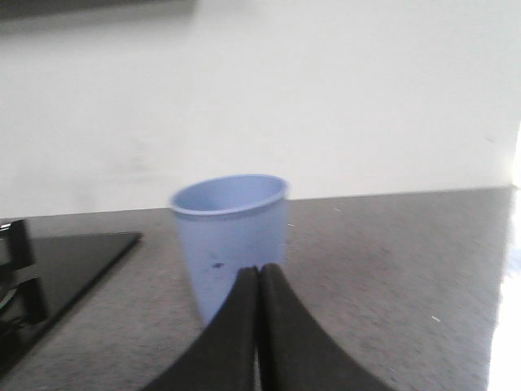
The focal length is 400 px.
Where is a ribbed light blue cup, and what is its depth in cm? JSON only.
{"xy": [230, 217], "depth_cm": 24.2}
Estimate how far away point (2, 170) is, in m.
0.600
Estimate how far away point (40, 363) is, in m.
0.292
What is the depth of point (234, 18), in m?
0.521
